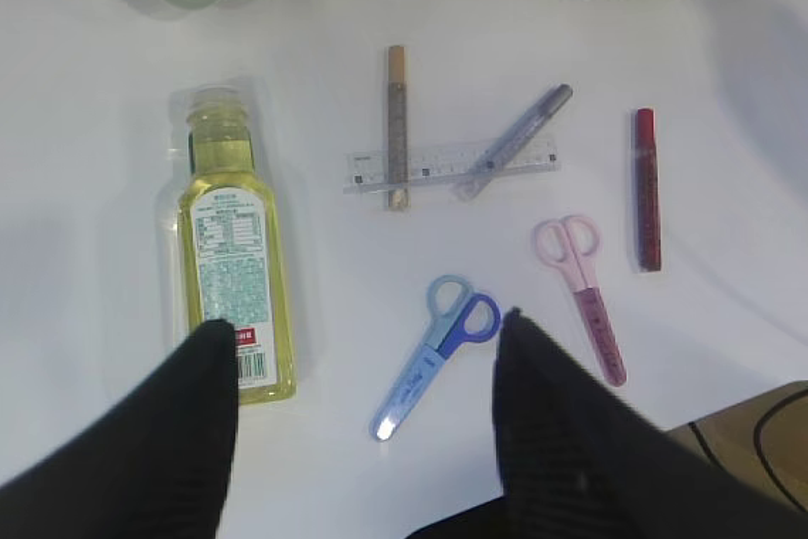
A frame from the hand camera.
- lateral move to align with the bottle: left 77 millimeters
- the blue scissors depth estimate: 474 millimeters
- the bottle z-depth: 412 millimeters
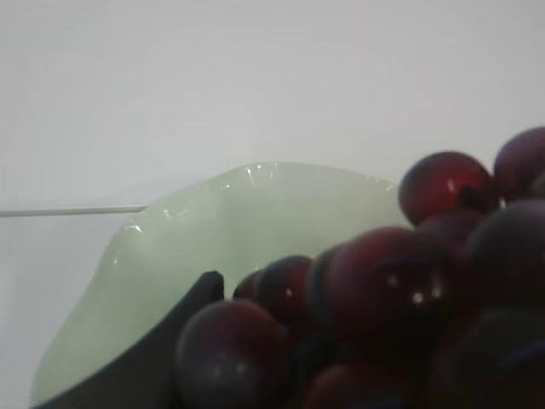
- lateral move to align with the plate located at column 214, row 231: left 34 millimeters
- the plate located at column 214, row 231 depth estimate: 223 millimeters
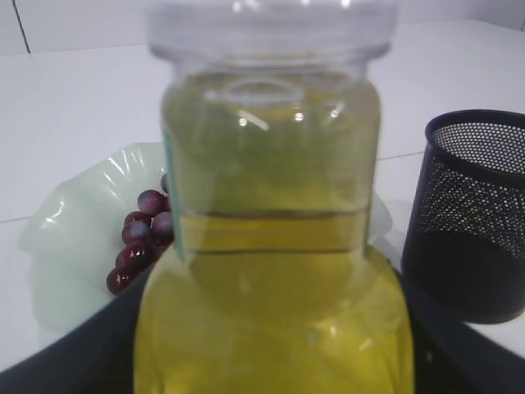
- lateral move to align with the grapes located at column 140, row 238: left 84 millimeters
- the pen holder located at column 472, row 229 depth estimate: 215 millimeters
